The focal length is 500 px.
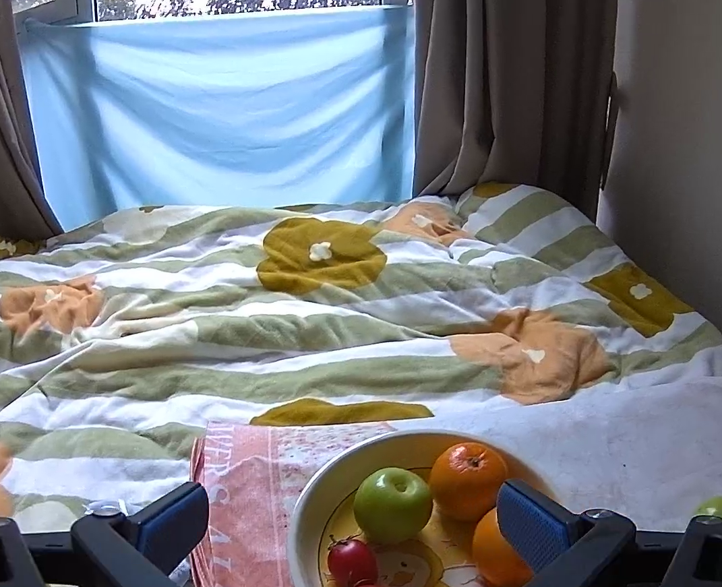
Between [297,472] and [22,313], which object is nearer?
[297,472]

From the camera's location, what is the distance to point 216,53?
4.311 feet

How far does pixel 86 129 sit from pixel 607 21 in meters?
1.584

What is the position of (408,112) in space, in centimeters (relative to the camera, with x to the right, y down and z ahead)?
(14.7, -56.6, 149.3)

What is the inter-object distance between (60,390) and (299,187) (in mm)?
1001

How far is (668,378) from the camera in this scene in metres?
0.746

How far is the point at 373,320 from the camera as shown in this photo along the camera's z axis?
0.885 metres

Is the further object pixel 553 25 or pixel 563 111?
pixel 563 111

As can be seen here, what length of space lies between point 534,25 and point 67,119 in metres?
1.359

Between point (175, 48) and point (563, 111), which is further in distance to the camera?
point (563, 111)

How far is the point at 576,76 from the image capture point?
4.400ft

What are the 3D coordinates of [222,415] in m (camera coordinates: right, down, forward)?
(-0.203, 0.175, 0.702)

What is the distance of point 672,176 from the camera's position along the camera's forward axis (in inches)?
46.16

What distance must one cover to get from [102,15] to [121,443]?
50.08 inches

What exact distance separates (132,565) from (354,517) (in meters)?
0.261

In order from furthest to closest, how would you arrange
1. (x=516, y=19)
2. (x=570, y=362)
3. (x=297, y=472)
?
1. (x=516, y=19)
2. (x=570, y=362)
3. (x=297, y=472)

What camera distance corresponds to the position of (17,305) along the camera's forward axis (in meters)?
0.845

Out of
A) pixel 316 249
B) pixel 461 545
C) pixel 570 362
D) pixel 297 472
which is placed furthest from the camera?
pixel 316 249

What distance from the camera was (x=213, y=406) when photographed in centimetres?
72.0

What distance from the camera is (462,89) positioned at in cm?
124.7

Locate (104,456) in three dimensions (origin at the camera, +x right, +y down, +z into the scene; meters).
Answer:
(-0.368, 0.221, 0.624)

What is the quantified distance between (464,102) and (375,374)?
85.6 cm

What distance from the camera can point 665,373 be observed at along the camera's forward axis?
2.499 ft
